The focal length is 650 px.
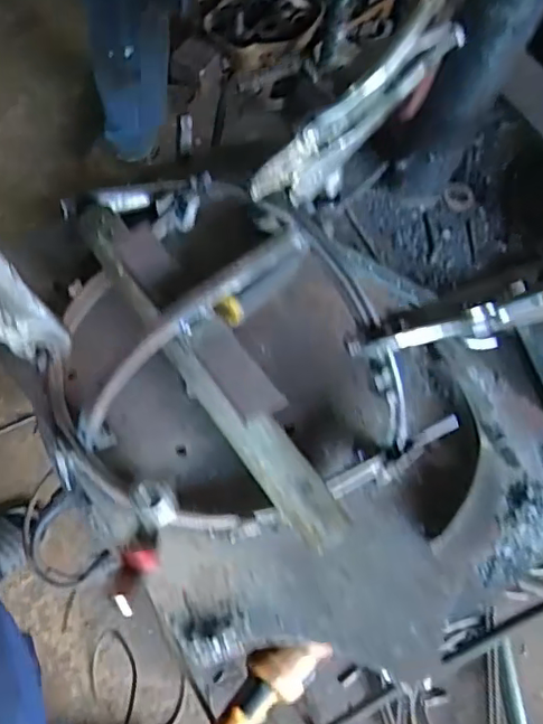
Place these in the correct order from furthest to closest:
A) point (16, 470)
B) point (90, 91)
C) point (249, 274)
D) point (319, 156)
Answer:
point (90, 91)
point (16, 470)
point (319, 156)
point (249, 274)

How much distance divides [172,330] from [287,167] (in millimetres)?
126

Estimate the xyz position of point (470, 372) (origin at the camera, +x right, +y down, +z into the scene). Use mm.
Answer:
(141, 8, 510)

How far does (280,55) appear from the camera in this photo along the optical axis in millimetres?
1696

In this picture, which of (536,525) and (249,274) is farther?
(536,525)

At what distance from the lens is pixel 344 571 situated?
1.400 ft

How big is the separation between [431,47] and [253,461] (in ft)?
0.947

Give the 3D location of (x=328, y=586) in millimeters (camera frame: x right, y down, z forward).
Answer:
(33, 142, 420)

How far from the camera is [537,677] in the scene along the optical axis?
73.0cm

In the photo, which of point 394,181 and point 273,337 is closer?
point 273,337

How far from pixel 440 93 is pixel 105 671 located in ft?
3.361

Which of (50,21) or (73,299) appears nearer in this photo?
(73,299)

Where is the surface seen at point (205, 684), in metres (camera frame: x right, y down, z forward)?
(-0.120, 0.559, 1.117)

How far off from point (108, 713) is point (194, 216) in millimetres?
939

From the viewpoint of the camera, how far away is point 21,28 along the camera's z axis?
1741 millimetres

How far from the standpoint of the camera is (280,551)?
42.2 cm

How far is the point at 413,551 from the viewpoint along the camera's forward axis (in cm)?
43.8

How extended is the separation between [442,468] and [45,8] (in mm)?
1784

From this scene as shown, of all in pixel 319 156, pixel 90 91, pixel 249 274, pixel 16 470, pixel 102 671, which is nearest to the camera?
pixel 249 274

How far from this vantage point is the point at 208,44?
1691 millimetres

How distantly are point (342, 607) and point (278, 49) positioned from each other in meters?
1.568

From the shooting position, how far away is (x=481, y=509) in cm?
45.7

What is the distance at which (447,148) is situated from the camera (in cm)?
55.7
